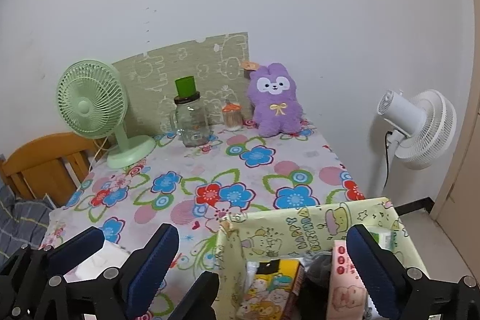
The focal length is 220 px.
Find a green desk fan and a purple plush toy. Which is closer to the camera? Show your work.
Green desk fan: pixel (92, 96), depth ≈ 39.7 cm
Purple plush toy: pixel (272, 87), depth ≈ 58.6 cm
Comparison: 39.7 < 58.6
Closer to the camera: green desk fan
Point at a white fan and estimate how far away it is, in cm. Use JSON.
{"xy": [423, 122], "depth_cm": 57.2}
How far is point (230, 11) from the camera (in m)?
0.537
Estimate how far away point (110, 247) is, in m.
0.289
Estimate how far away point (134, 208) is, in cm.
40.8
